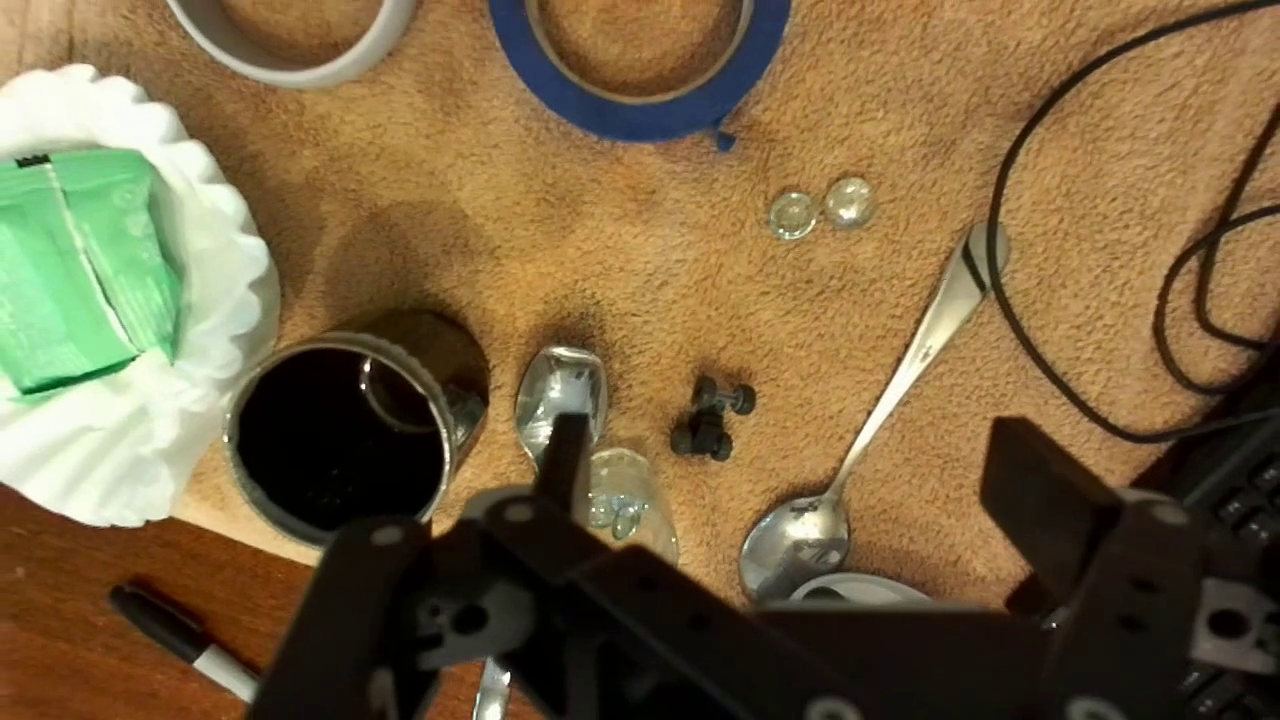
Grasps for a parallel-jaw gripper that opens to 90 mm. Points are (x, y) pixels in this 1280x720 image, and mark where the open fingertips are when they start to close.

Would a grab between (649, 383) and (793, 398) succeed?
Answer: Yes

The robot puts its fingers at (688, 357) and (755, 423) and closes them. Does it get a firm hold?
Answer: Yes

